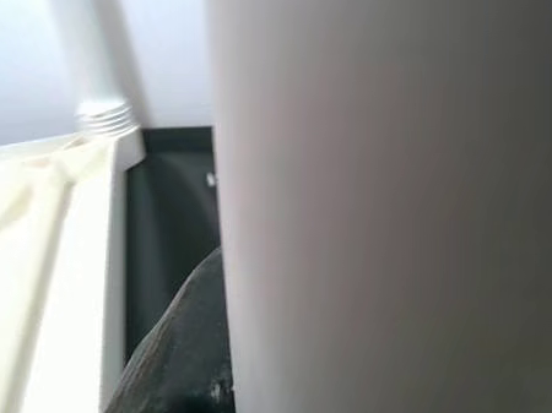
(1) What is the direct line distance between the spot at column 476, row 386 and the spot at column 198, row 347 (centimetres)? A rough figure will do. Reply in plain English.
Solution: Around 3 centimetres.
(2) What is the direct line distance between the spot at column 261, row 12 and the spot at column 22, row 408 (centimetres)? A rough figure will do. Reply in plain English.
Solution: Around 25 centimetres.
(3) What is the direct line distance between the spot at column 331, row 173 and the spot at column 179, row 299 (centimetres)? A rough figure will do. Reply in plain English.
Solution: Around 4 centimetres.
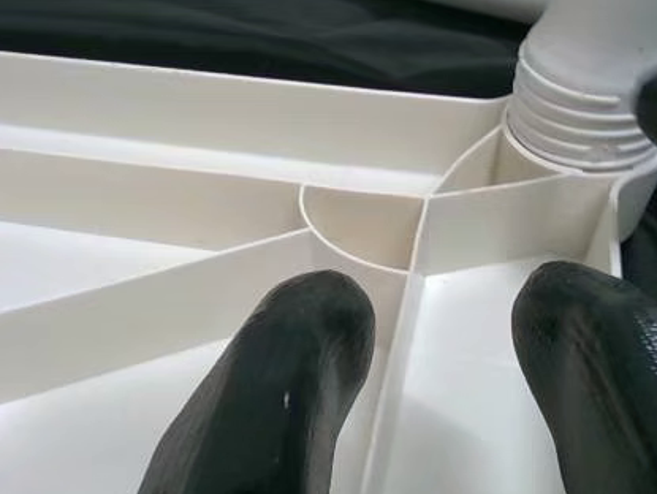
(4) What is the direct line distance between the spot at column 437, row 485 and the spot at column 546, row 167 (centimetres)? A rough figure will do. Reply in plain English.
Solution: Around 10 centimetres.
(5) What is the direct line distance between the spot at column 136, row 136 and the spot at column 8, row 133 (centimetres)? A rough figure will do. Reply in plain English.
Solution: Around 5 centimetres.
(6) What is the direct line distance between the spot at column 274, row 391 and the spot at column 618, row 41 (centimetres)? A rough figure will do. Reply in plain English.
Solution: Around 16 centimetres.
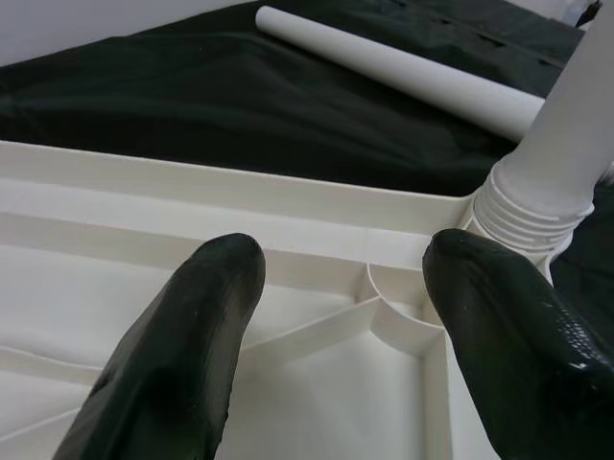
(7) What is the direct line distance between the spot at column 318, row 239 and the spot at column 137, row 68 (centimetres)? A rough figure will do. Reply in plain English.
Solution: Around 24 centimetres.
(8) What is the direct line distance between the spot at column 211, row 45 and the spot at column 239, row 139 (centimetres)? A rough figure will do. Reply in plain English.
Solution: Around 15 centimetres.
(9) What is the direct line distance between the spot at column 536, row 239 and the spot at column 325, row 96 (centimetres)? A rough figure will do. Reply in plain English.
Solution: Around 21 centimetres.
